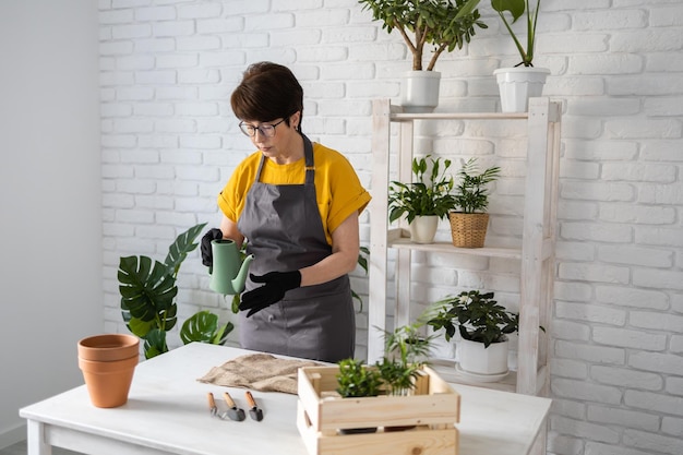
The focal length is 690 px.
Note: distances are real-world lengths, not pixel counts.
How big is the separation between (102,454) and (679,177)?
2137 millimetres

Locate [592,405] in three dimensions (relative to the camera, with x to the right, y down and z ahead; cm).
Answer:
(100, 71, 273)

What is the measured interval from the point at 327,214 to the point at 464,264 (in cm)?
82

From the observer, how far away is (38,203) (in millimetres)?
3385

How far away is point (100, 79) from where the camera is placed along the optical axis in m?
3.69

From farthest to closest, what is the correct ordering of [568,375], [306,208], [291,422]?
[568,375] > [306,208] > [291,422]

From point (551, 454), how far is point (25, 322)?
251cm

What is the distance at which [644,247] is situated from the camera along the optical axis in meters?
2.59

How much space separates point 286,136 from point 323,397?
1129mm

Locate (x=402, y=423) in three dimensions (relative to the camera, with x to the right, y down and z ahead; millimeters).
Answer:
(112, 364, 1271)

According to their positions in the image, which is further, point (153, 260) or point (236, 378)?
point (153, 260)

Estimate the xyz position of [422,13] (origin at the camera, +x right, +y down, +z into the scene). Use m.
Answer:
(0.30, -0.80, 2.56)

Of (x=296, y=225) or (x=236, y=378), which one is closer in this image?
(x=236, y=378)

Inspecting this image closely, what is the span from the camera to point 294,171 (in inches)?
93.7

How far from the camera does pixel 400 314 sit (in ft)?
9.68

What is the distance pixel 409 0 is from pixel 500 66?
46cm

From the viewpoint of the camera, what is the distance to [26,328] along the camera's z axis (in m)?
3.35

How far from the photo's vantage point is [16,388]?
10.8 ft

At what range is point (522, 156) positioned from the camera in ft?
9.03

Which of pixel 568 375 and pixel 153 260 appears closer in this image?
pixel 568 375

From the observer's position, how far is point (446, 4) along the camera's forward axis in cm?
276

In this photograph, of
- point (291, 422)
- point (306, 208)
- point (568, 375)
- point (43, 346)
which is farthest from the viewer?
point (43, 346)

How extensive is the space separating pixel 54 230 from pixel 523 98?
7.87 ft
